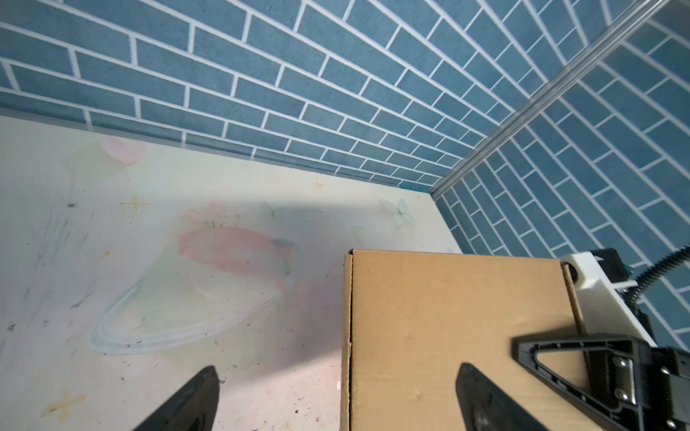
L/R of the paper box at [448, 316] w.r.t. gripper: right
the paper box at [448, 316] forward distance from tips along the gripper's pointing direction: 4in
